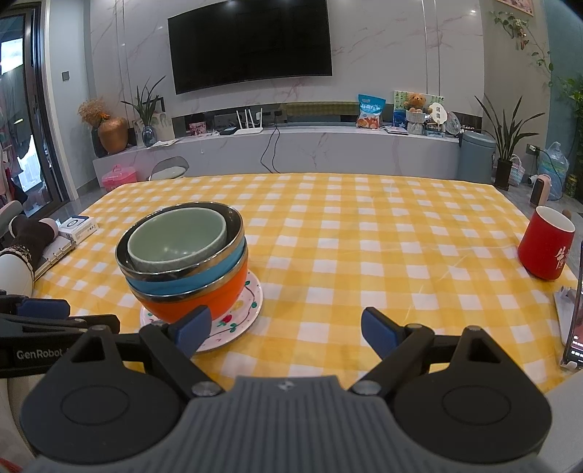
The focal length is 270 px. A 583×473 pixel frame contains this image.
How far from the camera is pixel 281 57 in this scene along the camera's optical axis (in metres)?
1.538

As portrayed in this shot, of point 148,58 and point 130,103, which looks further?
point 130,103

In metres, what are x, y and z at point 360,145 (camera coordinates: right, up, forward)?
(0.469, 0.648, 1.653)

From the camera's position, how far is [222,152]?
6.049ft

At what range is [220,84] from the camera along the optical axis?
1713 millimetres

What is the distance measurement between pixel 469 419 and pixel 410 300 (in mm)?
278

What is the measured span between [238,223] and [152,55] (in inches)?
93.34

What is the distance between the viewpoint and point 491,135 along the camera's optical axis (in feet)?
4.775

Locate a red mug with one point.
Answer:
[546,243]

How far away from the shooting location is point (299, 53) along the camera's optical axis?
1498 mm

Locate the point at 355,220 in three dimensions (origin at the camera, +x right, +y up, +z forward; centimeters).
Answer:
(11.6, 4.2, 45.9)

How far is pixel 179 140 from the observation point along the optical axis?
6.407 ft

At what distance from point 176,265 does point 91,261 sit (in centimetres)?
34.4

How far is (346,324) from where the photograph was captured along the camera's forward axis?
10.91 inches

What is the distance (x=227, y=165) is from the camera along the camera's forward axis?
1891 mm

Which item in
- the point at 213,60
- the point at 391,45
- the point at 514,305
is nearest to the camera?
the point at 514,305

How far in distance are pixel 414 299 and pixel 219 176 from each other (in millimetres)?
591

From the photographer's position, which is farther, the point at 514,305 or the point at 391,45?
the point at 391,45
